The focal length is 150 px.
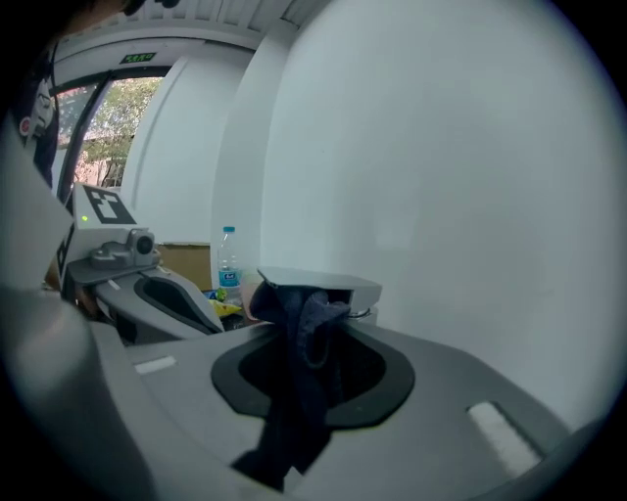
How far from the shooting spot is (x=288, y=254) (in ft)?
1.211

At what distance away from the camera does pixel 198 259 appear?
2.214ft

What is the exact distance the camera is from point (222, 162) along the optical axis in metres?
0.475

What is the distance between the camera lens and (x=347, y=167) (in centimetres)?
20.6

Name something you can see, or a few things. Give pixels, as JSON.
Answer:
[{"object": "faucet", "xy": [323, 284]}, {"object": "cloth", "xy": [300, 391]}]

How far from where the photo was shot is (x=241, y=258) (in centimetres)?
54.3

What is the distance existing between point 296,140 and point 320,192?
0.214 m

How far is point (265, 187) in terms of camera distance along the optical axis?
1.730 feet

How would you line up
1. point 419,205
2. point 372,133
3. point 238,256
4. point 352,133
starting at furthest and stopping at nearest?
point 238,256 > point 352,133 > point 372,133 > point 419,205

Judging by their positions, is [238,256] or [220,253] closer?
[220,253]

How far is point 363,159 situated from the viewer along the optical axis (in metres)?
0.181

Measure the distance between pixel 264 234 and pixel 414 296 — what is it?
508 millimetres

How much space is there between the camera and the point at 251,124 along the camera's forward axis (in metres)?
0.508

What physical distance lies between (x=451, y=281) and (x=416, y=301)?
0.040m

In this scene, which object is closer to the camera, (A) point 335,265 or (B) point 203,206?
(A) point 335,265

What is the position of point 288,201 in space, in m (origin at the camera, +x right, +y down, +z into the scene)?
(-0.069, -0.121, 0.370)

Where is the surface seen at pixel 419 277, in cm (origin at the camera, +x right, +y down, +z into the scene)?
(10.4, 3.0, 12.8)

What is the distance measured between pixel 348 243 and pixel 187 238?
884 mm
